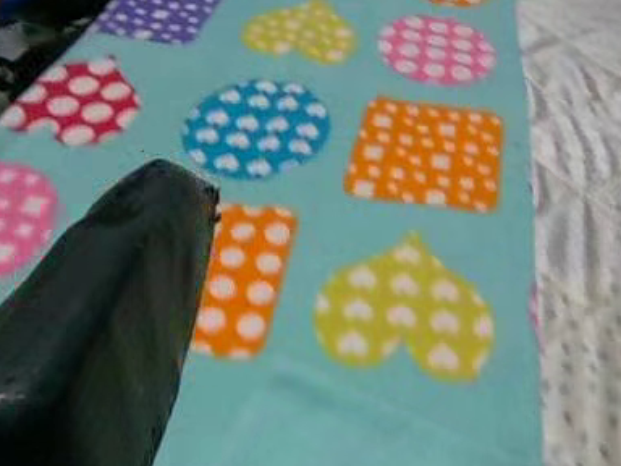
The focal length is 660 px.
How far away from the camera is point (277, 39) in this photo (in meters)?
0.709

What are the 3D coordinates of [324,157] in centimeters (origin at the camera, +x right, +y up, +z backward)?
(1.3, 6.7, -58.9)

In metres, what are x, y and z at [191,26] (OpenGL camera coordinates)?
(-0.129, 0.225, -0.722)

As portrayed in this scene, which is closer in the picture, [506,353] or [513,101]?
[506,353]

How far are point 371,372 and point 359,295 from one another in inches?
2.50

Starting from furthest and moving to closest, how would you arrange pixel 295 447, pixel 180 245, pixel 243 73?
pixel 243 73 > pixel 295 447 > pixel 180 245

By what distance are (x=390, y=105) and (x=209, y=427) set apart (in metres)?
0.354

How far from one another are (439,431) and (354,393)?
58 millimetres

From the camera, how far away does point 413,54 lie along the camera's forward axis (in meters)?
0.698

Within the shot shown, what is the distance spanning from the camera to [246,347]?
46.2 cm

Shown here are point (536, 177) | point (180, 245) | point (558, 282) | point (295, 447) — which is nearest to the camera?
point (180, 245)

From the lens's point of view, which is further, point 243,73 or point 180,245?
point 243,73

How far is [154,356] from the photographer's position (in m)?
0.082

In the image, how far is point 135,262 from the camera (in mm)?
73

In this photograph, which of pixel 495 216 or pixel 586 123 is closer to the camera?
pixel 495 216

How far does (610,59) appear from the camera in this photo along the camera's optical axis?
0.708 m

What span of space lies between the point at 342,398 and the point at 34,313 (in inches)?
15.15

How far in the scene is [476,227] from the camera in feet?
1.756

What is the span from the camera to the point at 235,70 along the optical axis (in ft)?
2.207

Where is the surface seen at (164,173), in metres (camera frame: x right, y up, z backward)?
(-0.019, 0.008, -0.090)

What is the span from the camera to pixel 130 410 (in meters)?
0.076

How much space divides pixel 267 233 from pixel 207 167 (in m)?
0.093

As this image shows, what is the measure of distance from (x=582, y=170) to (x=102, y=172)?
0.423 meters
